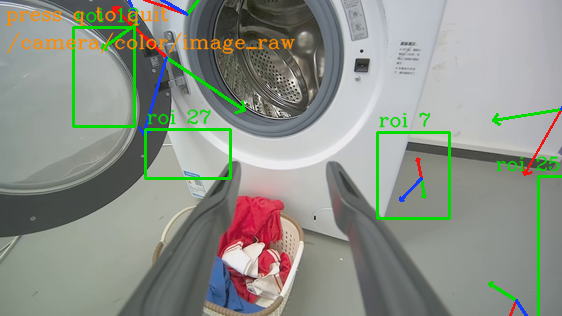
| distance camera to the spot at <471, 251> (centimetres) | 57.0 |
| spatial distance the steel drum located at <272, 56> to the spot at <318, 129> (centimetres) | 46.5 |
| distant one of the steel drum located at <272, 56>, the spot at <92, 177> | steel drum located at <272, 56> |
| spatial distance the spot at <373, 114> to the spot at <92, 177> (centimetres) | 58.6 |
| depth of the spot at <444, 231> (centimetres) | 63.0 |
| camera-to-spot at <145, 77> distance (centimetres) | 46.4 |
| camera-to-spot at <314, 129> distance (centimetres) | 46.5 |
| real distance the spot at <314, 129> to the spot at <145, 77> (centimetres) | 38.0 |
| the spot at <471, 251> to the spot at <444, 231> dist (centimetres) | 7.7 |
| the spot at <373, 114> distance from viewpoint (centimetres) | 38.2 |
